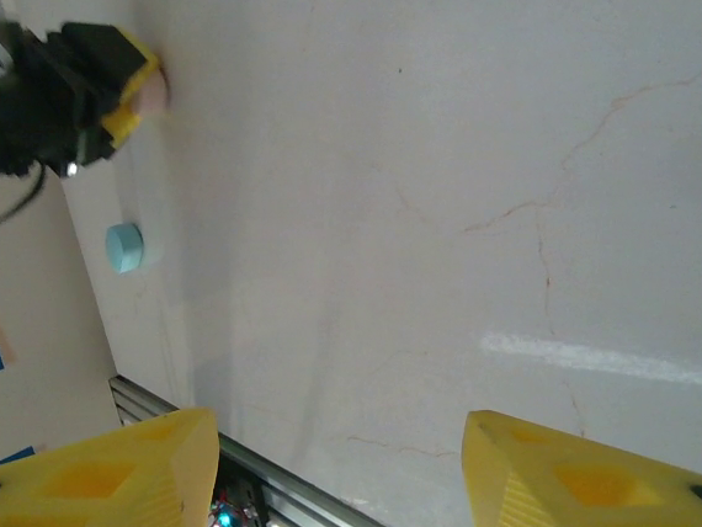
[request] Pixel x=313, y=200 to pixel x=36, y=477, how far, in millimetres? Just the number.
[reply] 248
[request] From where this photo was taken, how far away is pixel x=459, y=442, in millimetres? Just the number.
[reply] 274
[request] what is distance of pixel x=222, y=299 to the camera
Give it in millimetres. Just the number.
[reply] 420
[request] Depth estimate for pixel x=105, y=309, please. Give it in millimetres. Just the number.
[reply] 675
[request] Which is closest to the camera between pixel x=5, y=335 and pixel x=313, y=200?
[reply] pixel x=313, y=200
